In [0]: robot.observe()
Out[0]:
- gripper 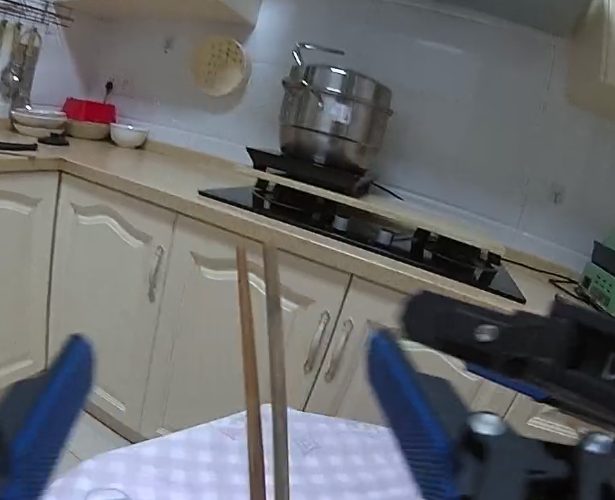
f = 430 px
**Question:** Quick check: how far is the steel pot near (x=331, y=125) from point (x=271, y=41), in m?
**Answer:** 0.57 metres.

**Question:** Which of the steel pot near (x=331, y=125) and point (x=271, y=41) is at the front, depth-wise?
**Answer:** The steel pot near (x=331, y=125).

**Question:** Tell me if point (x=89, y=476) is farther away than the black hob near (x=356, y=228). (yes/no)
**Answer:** No.

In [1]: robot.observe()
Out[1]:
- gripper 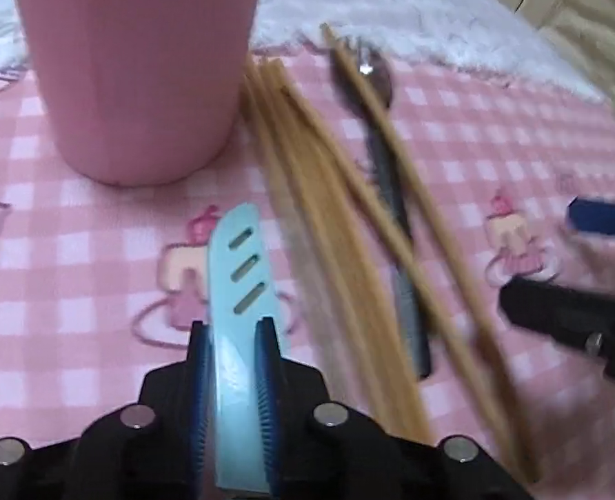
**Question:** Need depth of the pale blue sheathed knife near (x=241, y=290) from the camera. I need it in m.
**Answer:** 0.13 metres.

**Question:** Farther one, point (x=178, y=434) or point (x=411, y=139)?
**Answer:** Point (x=411, y=139).

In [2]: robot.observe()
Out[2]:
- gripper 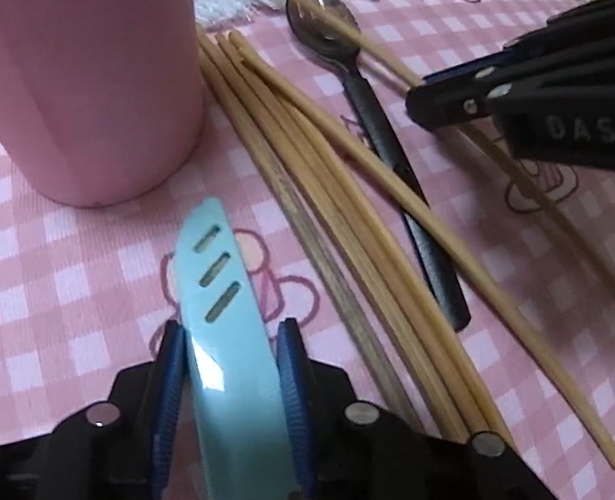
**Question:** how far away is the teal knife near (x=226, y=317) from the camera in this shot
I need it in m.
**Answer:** 0.12 metres.

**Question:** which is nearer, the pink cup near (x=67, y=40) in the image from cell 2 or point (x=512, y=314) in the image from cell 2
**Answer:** The pink cup near (x=67, y=40) in the image from cell 2.

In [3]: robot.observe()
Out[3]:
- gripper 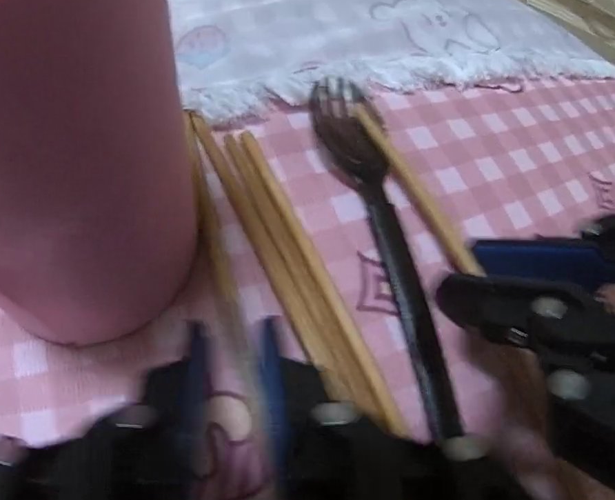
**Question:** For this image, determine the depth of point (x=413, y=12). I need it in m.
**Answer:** 0.23 metres.

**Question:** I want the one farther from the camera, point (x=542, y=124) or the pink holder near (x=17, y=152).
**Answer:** Point (x=542, y=124).

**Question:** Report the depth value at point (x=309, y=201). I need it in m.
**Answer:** 0.15 metres.

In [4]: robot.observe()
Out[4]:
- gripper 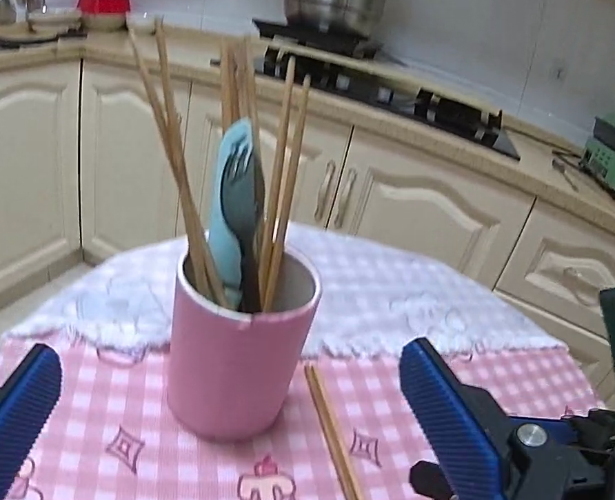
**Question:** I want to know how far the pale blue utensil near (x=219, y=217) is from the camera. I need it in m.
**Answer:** 0.24 metres.

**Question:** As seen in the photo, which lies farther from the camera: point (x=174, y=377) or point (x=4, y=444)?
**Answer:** Point (x=174, y=377).

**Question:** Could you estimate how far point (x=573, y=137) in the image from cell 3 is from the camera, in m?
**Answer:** 0.20 metres.

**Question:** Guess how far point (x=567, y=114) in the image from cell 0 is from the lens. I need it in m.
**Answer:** 1.09 metres.

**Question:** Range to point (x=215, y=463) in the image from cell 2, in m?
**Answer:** 0.10 metres.

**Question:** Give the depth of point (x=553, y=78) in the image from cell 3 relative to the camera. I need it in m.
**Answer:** 0.22 metres.

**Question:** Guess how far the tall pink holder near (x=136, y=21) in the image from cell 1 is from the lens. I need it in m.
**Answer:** 0.08 metres.

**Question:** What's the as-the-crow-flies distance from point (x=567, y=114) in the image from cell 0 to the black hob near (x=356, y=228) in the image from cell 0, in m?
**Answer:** 0.82 metres.

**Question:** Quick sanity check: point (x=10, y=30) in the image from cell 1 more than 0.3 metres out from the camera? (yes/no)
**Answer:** No.

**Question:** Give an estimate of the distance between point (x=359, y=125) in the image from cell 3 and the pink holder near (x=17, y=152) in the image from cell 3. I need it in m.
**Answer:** 0.14 metres.

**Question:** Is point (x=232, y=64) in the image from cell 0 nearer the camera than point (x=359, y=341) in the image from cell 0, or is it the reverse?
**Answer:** Point (x=359, y=341) in the image from cell 0.

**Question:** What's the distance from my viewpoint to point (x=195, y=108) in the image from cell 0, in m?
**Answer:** 1.45 metres.

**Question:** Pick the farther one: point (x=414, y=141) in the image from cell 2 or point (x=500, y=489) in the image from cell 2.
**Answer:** Point (x=414, y=141) in the image from cell 2.

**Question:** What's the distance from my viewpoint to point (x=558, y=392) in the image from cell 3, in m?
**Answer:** 0.07 metres.

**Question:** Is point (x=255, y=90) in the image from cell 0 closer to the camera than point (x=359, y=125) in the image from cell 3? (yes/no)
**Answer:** No.

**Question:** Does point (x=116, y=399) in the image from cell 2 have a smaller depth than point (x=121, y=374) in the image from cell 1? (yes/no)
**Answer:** Yes.

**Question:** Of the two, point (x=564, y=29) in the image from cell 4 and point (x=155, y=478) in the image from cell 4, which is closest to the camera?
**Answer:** Point (x=155, y=478) in the image from cell 4.

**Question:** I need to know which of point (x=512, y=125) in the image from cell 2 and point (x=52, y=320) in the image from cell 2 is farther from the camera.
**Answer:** Point (x=52, y=320) in the image from cell 2.

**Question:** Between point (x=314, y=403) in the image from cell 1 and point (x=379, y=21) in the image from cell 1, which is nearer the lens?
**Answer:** Point (x=314, y=403) in the image from cell 1.

